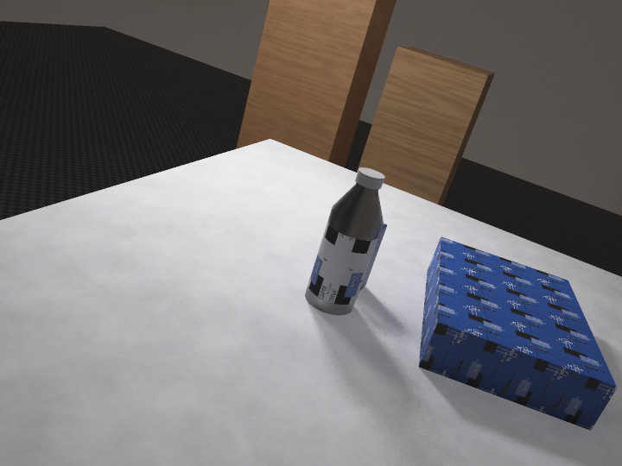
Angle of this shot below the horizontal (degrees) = 23
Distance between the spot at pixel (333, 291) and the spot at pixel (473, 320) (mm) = 156
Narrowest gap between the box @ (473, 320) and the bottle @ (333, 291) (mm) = 86
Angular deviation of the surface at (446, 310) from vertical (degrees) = 90
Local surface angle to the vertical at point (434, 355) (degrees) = 0
